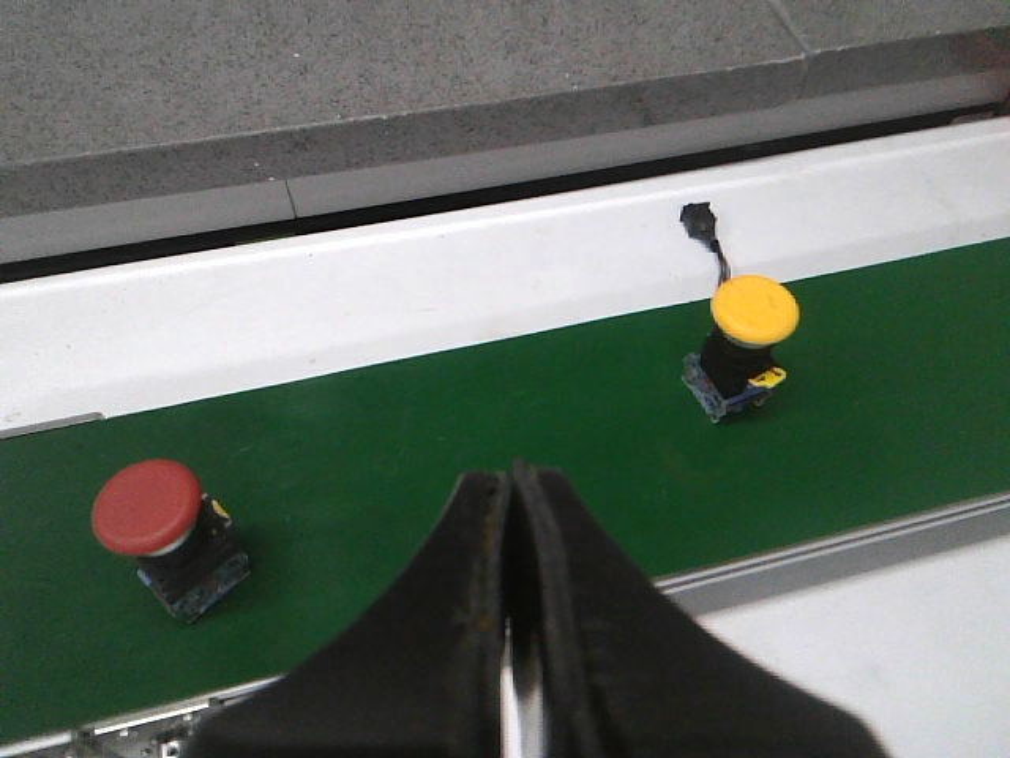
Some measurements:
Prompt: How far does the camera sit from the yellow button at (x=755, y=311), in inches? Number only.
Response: 13.7

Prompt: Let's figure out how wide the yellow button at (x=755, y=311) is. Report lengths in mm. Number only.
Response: 37

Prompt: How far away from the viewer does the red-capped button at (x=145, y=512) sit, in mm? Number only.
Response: 279

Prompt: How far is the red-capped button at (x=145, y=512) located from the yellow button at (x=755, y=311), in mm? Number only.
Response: 260

